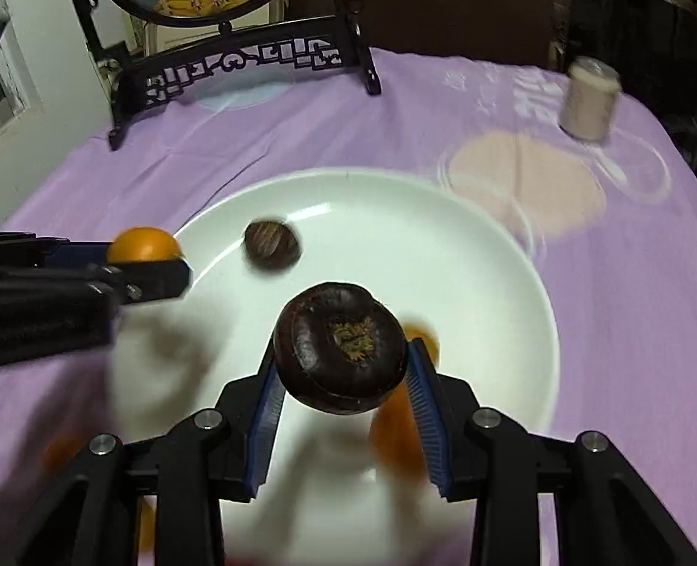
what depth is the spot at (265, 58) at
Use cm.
44.0 cm
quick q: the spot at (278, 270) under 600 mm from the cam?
yes
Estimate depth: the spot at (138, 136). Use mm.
434 mm
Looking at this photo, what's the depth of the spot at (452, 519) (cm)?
13.8 cm
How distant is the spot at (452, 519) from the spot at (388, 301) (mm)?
136 mm
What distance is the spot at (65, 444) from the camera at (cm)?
17.8 cm
